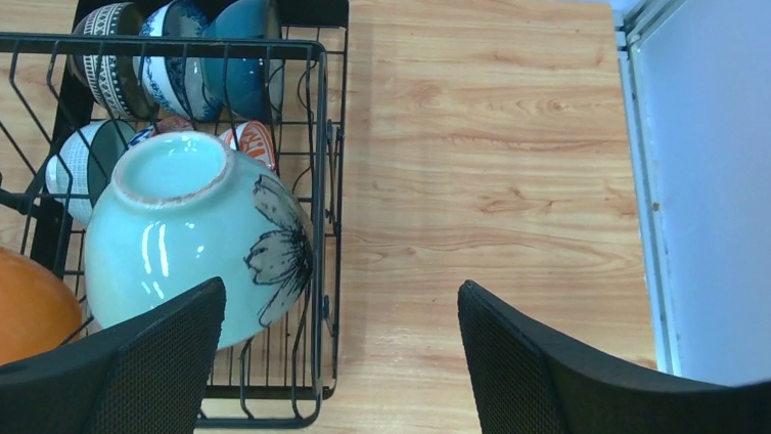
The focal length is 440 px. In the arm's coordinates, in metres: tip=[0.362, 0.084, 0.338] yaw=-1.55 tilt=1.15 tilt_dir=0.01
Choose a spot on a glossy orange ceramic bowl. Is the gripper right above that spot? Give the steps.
Glossy orange ceramic bowl: at (5, 312)
Spot straight below the gripper: (346, 335)
Gap right in the picture ≈ -0.154 m
Gap up in the picture ≈ -0.005 m, after correcting for the viewing angle (in raw pixels, the point is above the landing spot)
Picture right, in the arm's axes = (cos(yaw), sin(yaw)) = (cos(-1.55), sin(-1.55)) = (0.021, -1.000)
Picture up, in the arm's axes = (-sin(yaw), cos(yaw)) = (1.000, 0.021)
Move = gap right × picture right + gap up × picture up = -0.154 × (0.021, -1.000) + (-0.005) × (1.000, 0.021) = (-0.008, 0.154) m
Target = tip + move = (0.362, 0.084) + (-0.008, 0.154) = (0.354, 0.238) m
Distance to move = √((-0.008)² + 0.154²) = 0.154 m
Lined up (within 0.02 m)? 0.154 ≥ 0.02, so no
